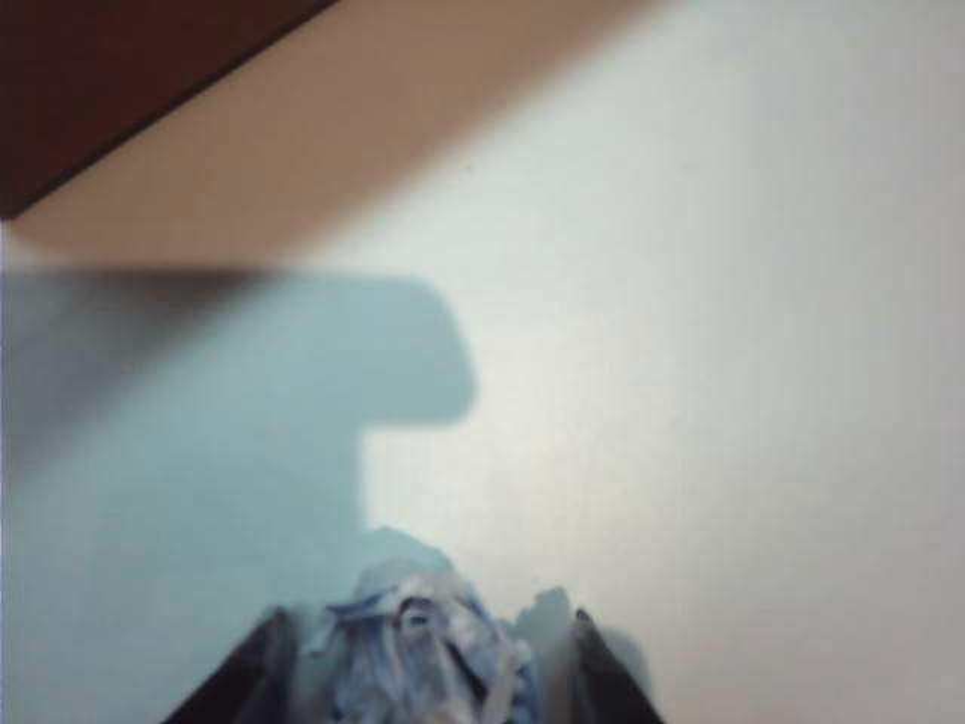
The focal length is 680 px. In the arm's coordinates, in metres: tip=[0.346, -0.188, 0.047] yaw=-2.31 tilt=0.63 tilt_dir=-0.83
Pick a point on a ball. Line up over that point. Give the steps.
Ball: at (418, 649)
Spot straight below the gripper: (429, 620)
Error right in the picture ~ -0.002 m
Error up in the picture ~ -0.004 m
Picture right, in the arm's axes = (cos(yaw), sin(yaw)) = (cos(-2.31), sin(-2.31)) = (-0.674, -0.739)
Picture up, in the arm's axes = (-sin(yaw), cos(yaw)) = (0.739, -0.674)
Move = error right * picture right + error up * picture up = -0.002 * (-0.674, -0.739) + (-0.004) * (0.739, -0.674) = (-0.002, 0.004) m
Goal = tip + move = (0.346, -0.188) + (-0.002, 0.004) = (0.344, -0.184) m
Length of the move = sqrt((-0.002)**2 + 0.004**2) = 0.004 m
Lined up before moving (within 0.02 m)? 0.004 < 0.02, so yes
